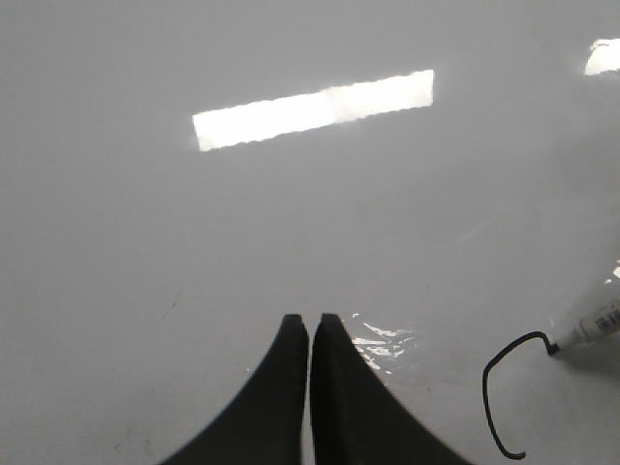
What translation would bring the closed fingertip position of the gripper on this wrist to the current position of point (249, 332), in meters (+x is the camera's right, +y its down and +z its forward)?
(-0.034, 0.034, 0.153)

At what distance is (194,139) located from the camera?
30.1 cm

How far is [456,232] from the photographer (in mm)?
312

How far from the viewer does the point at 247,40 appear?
33.2 cm

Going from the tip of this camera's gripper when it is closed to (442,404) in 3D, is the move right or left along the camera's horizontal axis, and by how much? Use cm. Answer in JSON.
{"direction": "right", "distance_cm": 7.5}

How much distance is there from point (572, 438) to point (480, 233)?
0.129 metres

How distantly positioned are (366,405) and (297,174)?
23.7 cm

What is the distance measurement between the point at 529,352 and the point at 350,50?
232 mm

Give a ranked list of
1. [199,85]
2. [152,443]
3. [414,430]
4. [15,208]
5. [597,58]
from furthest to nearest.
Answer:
[597,58] → [199,85] → [15,208] → [152,443] → [414,430]

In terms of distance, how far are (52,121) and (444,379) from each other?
10.88 inches

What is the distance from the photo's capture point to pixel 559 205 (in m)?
0.331

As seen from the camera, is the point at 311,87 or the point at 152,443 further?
the point at 311,87

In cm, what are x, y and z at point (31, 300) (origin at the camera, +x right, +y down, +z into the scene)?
(-14.7, 4.6, 25.5)

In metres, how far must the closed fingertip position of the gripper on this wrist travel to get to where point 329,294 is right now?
0.168

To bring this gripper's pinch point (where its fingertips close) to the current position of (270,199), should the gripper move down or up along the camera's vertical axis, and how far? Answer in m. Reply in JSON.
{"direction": "up", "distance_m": 0.042}

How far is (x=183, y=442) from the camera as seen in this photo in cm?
24.6

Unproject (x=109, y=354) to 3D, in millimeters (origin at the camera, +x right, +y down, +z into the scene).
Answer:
(-105, 74, 253)

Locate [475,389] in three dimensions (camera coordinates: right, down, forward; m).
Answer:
(0.095, 0.103, 0.279)

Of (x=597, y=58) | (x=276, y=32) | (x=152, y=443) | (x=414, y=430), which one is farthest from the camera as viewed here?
(x=597, y=58)

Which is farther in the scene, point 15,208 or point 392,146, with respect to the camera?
point 392,146

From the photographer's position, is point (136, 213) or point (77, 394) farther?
point (136, 213)

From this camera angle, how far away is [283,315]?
0.275m

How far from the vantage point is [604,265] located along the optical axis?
32.2 centimetres

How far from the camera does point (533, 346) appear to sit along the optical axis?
0.294m

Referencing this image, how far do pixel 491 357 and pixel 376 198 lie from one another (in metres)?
0.119

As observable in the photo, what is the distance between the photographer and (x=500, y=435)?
0.273 metres

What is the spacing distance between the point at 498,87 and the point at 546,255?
0.128 m
